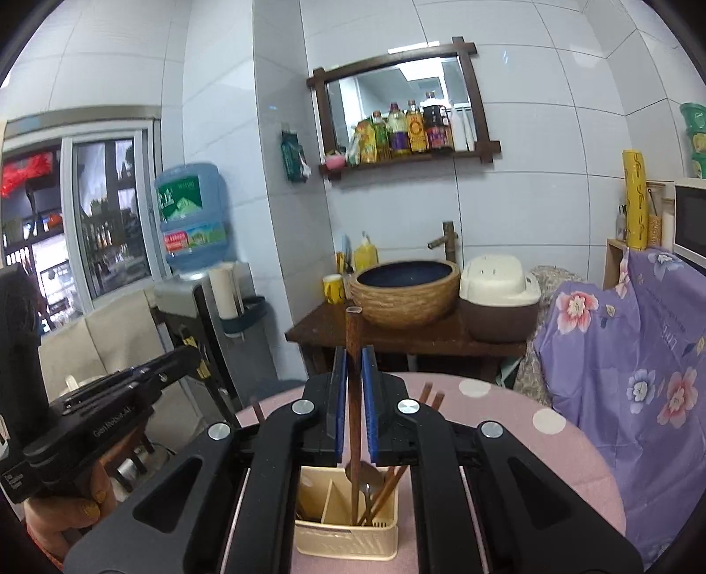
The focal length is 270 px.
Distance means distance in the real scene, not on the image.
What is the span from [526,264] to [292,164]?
1.01m

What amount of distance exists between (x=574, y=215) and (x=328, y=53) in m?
1.33

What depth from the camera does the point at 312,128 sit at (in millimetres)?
1099

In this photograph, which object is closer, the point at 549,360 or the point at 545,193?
the point at 549,360

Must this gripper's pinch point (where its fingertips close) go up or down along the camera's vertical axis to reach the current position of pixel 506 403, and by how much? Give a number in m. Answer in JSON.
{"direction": "down", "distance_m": 0.200}

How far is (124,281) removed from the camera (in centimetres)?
82.0

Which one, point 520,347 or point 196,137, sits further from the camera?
point 196,137

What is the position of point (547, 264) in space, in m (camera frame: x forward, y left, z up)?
(0.921, -0.810, 0.086)

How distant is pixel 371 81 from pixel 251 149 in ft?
2.04

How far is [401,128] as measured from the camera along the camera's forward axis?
0.91 meters

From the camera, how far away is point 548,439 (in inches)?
12.66

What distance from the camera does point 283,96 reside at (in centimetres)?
89.0

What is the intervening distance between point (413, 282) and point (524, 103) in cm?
89.6

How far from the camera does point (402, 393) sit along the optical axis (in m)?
0.09

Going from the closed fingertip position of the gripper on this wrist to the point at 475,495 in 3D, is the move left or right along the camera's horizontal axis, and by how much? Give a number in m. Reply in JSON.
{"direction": "right", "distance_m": 0.034}

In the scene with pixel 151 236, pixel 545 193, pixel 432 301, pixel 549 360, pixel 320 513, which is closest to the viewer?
pixel 320 513

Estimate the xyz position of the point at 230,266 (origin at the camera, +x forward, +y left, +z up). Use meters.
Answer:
(0.802, 0.391, 0.057)

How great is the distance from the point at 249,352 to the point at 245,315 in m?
0.22

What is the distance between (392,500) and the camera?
0.20 meters

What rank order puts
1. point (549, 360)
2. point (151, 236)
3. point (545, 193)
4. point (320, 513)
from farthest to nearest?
1. point (151, 236)
2. point (545, 193)
3. point (549, 360)
4. point (320, 513)

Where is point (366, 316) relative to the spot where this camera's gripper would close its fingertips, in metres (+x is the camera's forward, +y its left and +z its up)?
(0.753, -0.039, -0.066)

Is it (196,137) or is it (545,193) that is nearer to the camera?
(545,193)

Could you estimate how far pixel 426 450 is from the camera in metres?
0.06

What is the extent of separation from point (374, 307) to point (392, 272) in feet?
0.94

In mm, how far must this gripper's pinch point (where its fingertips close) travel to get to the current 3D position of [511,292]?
597

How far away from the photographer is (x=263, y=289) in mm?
1009

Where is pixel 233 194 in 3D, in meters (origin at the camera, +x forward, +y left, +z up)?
(0.925, 0.461, 0.345)
